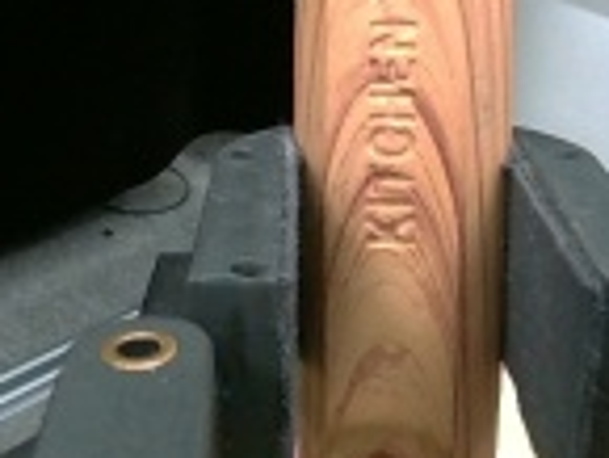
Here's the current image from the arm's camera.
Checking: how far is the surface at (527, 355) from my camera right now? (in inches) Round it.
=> ~4 inches
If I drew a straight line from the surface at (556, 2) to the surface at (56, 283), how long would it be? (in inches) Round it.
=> ~40 inches
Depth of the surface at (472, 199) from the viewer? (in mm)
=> ~95 millimetres
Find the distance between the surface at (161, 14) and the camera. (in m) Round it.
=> ~1.51 metres
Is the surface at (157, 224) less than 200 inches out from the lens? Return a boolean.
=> true
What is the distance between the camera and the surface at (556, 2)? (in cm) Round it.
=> ~158 centimetres
